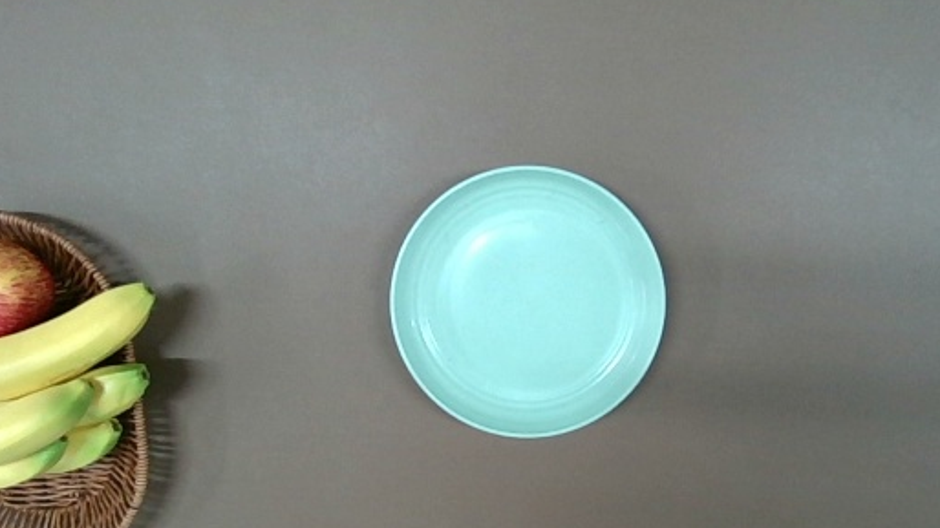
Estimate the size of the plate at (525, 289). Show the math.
True size ≈ 19.9 cm
Edges: (390, 302), (664, 302)
Size in the image = 664 − 390 = 274 px
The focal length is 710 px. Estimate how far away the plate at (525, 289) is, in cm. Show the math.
Depth = focal length × true size ÷ size in the image = 710 × 19.9 ÷ 274 = 51.6 cm
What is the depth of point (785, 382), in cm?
54.8
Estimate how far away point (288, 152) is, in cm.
52.0
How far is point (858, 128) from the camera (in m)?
0.513
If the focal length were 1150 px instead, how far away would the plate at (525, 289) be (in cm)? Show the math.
Depth = focal length × true size ÷ size in the image = 1150 × 19.9 ÷ 274 = 83.5 cm
